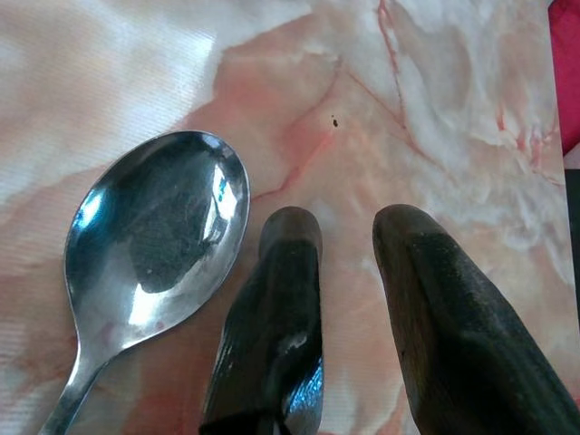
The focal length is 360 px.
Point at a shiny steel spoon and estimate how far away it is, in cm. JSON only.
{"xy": [153, 236], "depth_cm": 9.7}
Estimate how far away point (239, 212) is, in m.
0.12
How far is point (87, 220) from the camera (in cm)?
9.0
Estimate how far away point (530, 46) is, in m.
0.28
